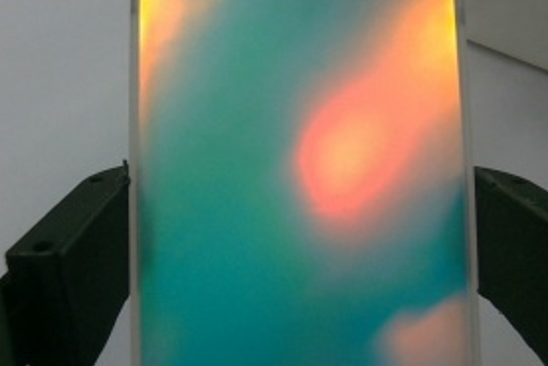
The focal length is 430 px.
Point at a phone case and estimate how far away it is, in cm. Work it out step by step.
Position in the image: (301, 295)
Opposite edges: (137, 160), (463, 160)
Size in the image = 463 - 137 = 326 px
True size ≈ 6.4 cm
Distance from the camera = focal length * true size / size in the image = 430 * 6.4 / 326 = 8.4 cm
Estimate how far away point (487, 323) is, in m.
0.176
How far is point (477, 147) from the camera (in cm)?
23.6
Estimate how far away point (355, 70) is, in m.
0.086
